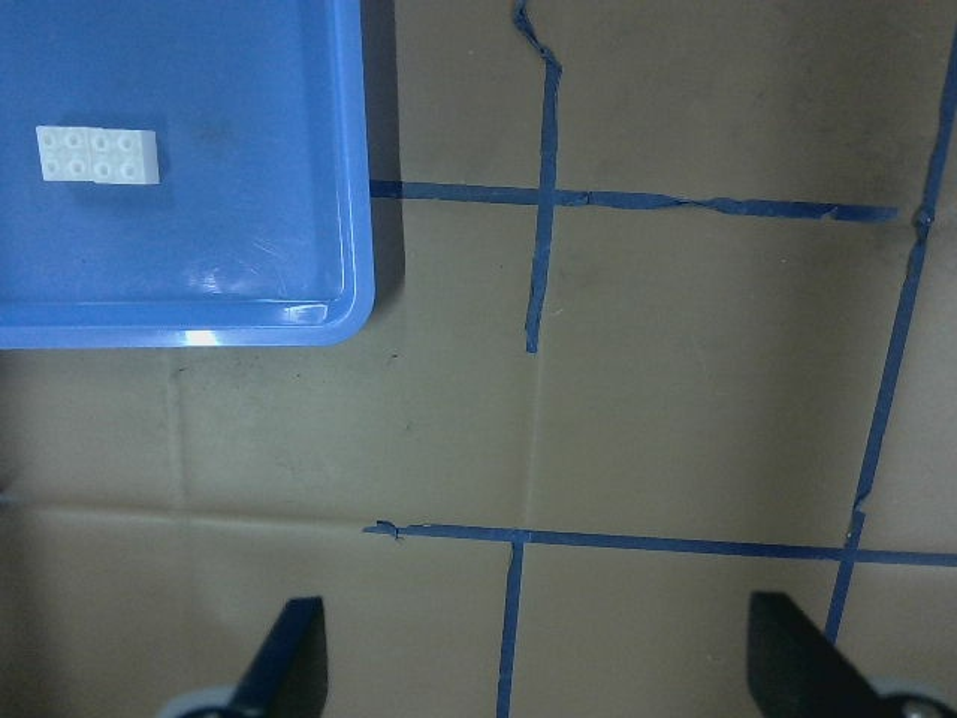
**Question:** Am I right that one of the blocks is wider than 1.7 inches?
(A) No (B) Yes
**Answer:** A

